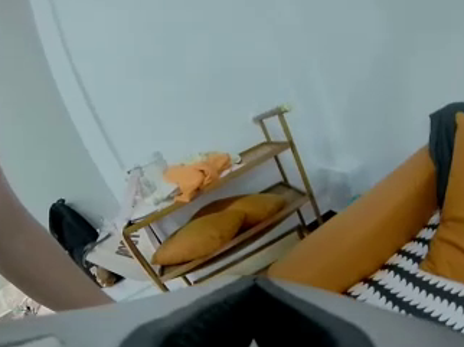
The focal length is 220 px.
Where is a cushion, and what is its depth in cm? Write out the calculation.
Position in the image: (208, 233)
Edge pixels: (193, 221), (204, 255)
Size in the image = sqrt((204 - 193)**2 + (255 - 221)**2) = 36 px
Physical size ~ 11.9 cm
Distance from the camera = focal length * physical size / size in the image = 220 * 11.9 / 36 = 72.7 cm
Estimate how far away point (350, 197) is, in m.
1.061
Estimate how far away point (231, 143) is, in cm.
103.2
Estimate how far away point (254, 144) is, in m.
1.072
